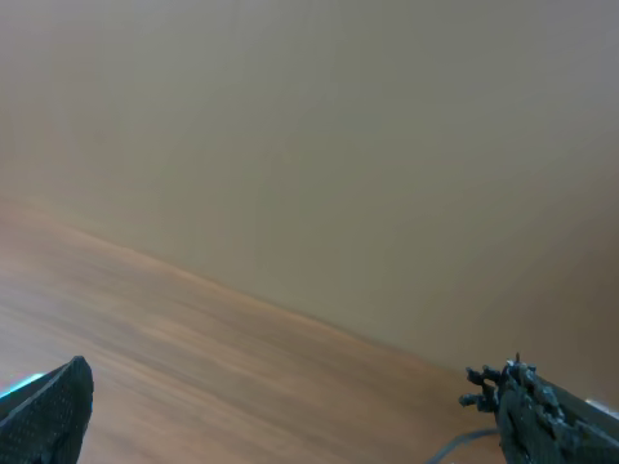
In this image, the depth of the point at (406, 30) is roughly 20.5 in.
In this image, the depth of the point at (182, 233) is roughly 27.3 in.
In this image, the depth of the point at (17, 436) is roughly 2.7 in.
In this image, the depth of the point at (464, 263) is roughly 23.1 in.
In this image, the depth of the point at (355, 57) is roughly 21.4 in.
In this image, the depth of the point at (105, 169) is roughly 27.4 in.
